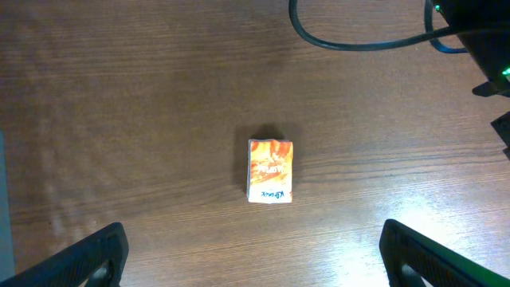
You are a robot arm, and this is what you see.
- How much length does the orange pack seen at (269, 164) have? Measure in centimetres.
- About 7.5 cm
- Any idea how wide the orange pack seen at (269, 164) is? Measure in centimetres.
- About 5.1 cm
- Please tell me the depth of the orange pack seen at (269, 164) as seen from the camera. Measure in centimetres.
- About 30.7 cm
